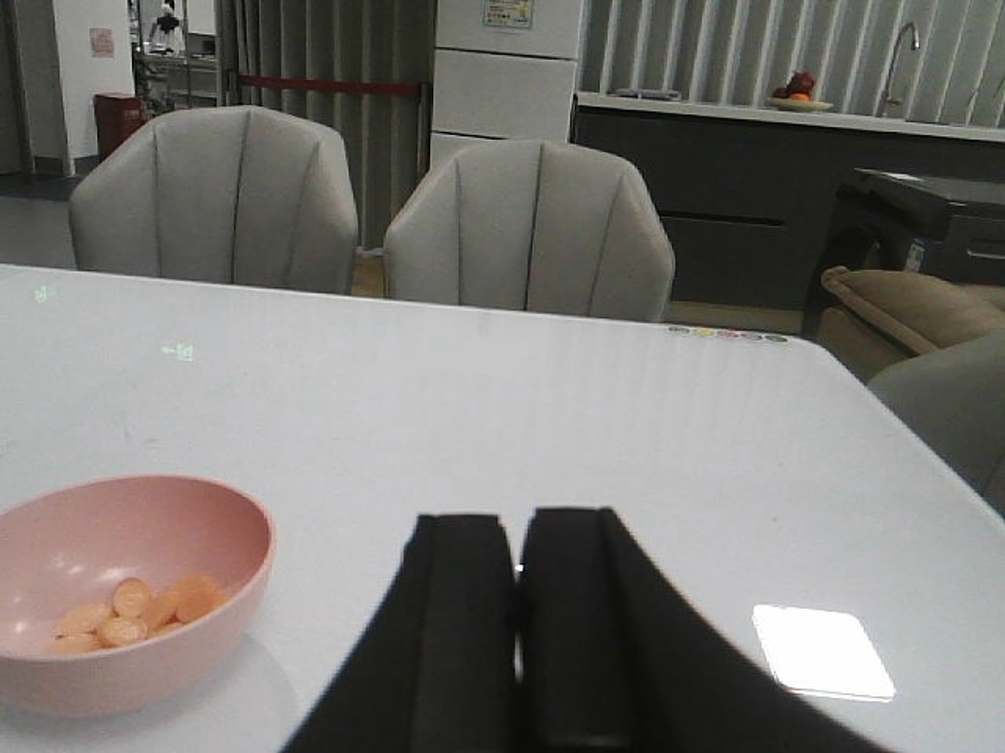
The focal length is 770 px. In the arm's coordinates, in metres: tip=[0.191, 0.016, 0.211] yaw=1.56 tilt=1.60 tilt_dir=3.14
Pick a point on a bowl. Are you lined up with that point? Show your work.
Bowl: at (74, 542)
Where the gripper would land, going straight down: (518, 570)
Error right in the image ~ -0.201 m
Error up in the image ~ 0.216 m
Image right, in the arm's axes = (cos(yaw), sin(yaw)) = (cos(1.56), sin(1.56)) = (0.011, 1.000)
Image up, in the arm's axes = (-sin(yaw), cos(yaw)) = (-1.000, 0.011)
Move = error right * image right + error up * image up = -0.201 * (0.011, 1.000) + 0.216 * (-1.000, 0.011) = (-0.218, -0.199) m
New position = tip + move = (0.191, 0.016) + (-0.218, -0.199) = (-0.027, -0.183) m
Distance to move = sqrt((-0.218)**2 + (-0.199)**2) = 0.295 m
Lined up (within 0.02 m)? 0.295 >= 0.02, so no
